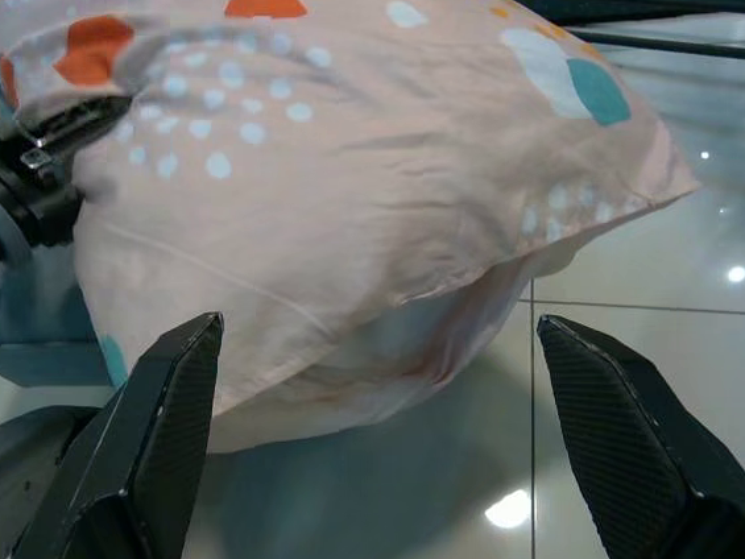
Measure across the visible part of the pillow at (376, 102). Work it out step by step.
Physical size ~ 29.9 cm
Endpoints: (74, 235), (554, 25)
Size in the image = sqrt((554 - 74)**2 + (235 - 25)**2) = 524 px
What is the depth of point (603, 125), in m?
0.288
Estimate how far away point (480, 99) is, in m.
0.271
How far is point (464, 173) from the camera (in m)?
0.256
